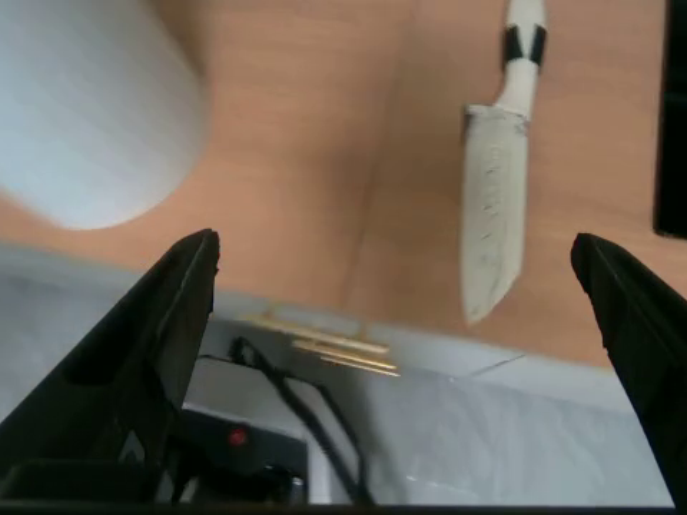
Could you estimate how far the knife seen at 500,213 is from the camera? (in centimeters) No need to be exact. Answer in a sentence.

The distance from the camera to the knife seen at 500,213 is 33cm.

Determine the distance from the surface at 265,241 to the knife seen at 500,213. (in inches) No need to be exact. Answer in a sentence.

Taking depth into account, the surface at 265,241 and the knife seen at 500,213 are 7in apart.

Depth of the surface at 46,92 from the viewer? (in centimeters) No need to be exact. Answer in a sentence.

From the viewpoint of this photo, the surface at 46,92 is 24cm away.

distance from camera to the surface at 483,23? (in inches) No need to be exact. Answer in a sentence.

In this image, the depth of the surface at 483,23 is roughly 16in.

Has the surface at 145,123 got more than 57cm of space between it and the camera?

No

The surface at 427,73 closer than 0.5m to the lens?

Yes

